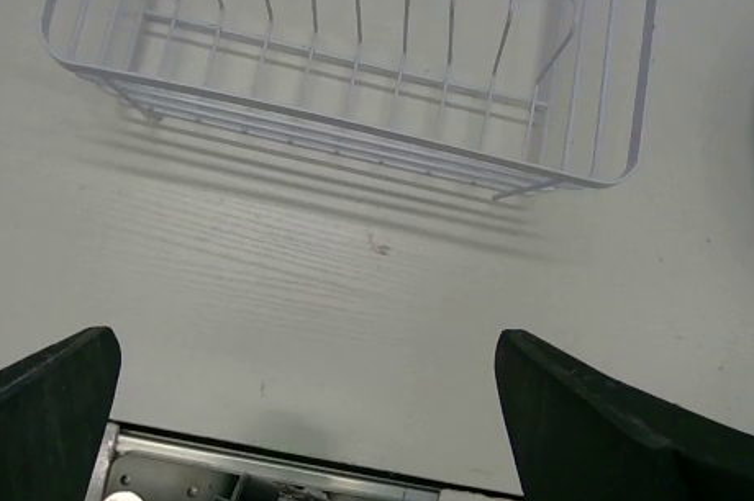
depth from camera for the dish rack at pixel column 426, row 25
Roughly is fine.
=> 44 centimeters
In the left-right direction, how far is the dish rack from the fingers? Roughly is fine.
=> 7 centimeters right
